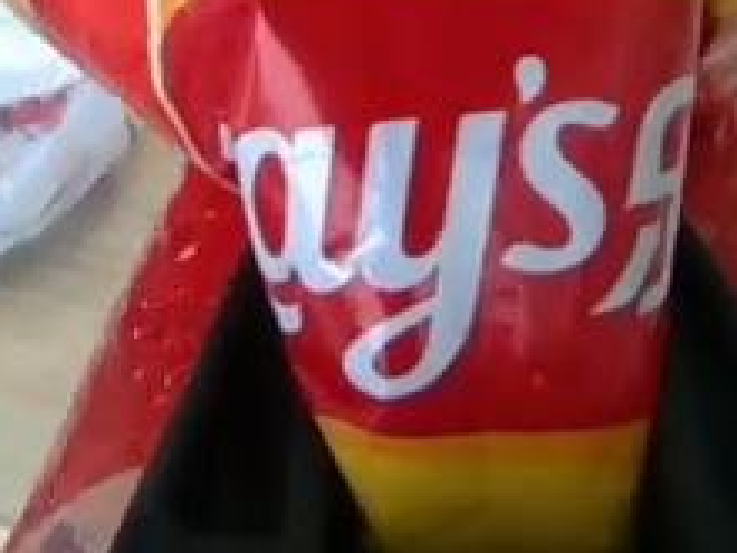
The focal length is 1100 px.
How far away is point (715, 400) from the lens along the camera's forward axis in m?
0.088

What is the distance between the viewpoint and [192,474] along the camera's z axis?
8.3cm

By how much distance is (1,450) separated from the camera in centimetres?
42.6

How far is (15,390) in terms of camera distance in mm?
450

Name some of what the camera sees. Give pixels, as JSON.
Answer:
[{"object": "chip bag", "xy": [457, 145]}]
